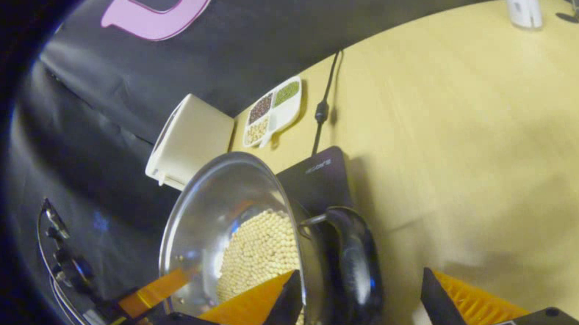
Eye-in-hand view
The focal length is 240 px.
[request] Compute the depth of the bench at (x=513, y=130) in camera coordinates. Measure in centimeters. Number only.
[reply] 15.9
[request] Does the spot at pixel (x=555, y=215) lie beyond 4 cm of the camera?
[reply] Yes.
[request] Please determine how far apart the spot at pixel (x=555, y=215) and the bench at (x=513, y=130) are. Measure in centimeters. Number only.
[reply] 11.4
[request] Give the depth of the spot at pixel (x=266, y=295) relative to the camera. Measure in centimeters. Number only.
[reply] 11.5
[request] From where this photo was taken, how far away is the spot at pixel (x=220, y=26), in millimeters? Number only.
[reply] 405
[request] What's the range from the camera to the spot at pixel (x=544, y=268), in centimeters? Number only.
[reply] 8.6
